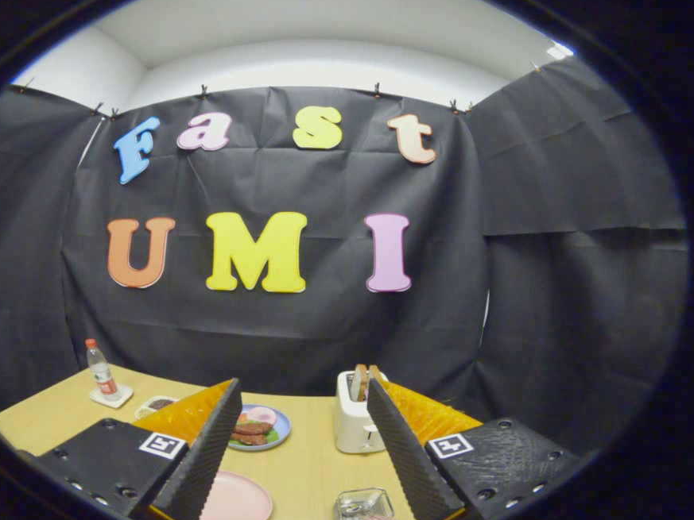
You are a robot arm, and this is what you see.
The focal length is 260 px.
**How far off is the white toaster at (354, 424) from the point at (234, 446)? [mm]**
278 mm

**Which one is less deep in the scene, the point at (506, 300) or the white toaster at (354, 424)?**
the white toaster at (354, 424)

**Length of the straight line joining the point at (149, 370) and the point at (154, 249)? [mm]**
543 mm

